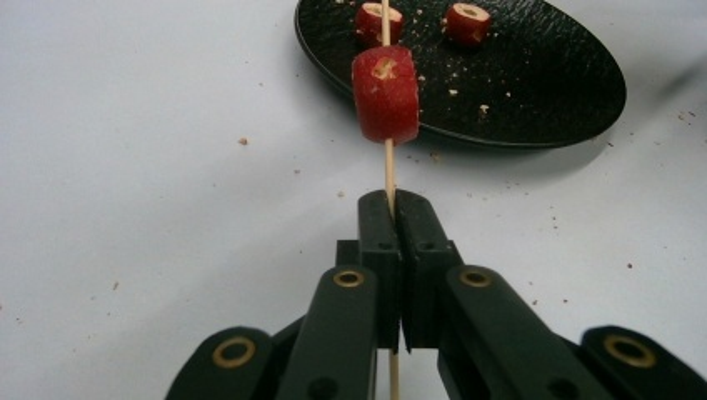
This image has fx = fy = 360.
> What's the grasp width for the red fruit chunk at <384, 67>?
1.5 cm
> How far does the red fruit chunk at <384, 67> extend at its longest?
2.2 cm
> Compare the depth of the black slate plate and the red fruit chunk at <384, 67>; which is closer to the camera?
the red fruit chunk
> What's the distance between the red fruit chunk at <384, 67> and the black slate plate at <541, 72>?
19.6 cm
